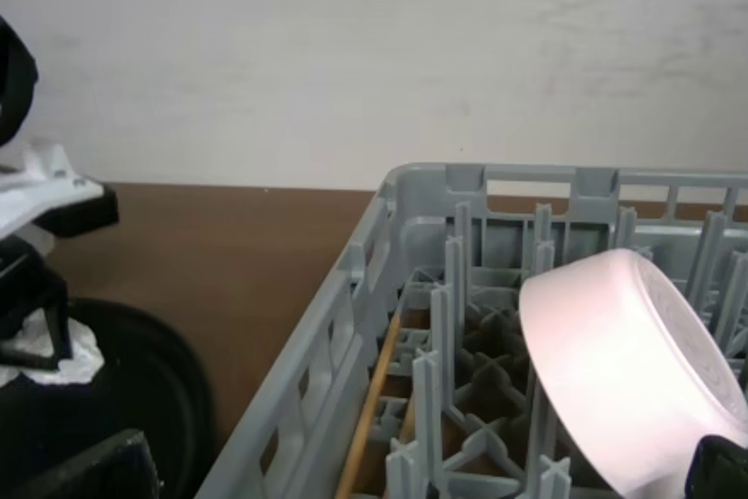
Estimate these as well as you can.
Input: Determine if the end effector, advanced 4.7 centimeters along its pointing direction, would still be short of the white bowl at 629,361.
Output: yes
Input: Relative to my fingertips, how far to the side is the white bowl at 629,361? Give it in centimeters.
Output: It's 8.2 centimeters to the right.
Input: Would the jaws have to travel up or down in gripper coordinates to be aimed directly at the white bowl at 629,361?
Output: It's down in the gripper's frame.
